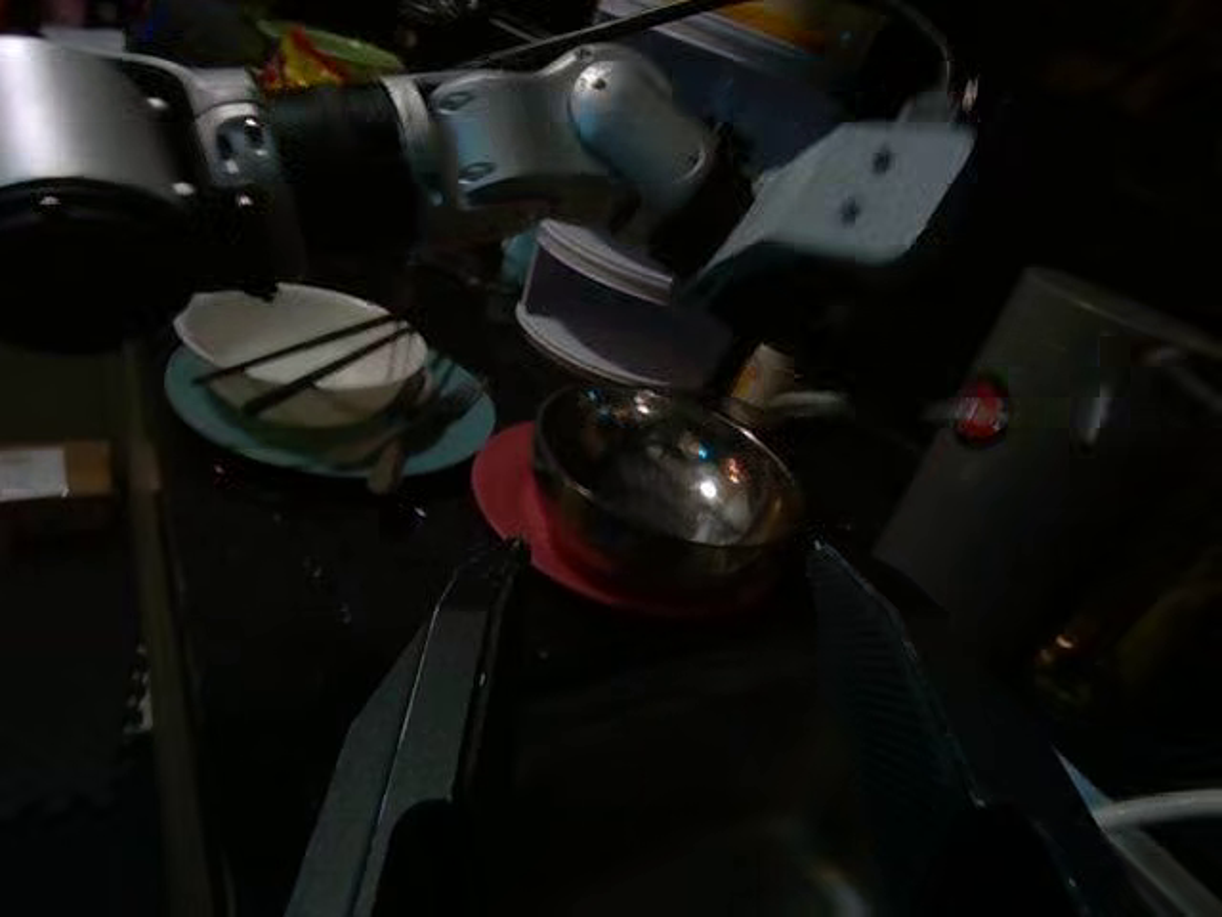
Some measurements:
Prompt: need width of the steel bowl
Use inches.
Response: 6.5 inches

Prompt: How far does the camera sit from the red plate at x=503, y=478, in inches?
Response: 20.7 inches

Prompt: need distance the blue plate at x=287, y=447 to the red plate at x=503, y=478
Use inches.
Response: 5.4 inches

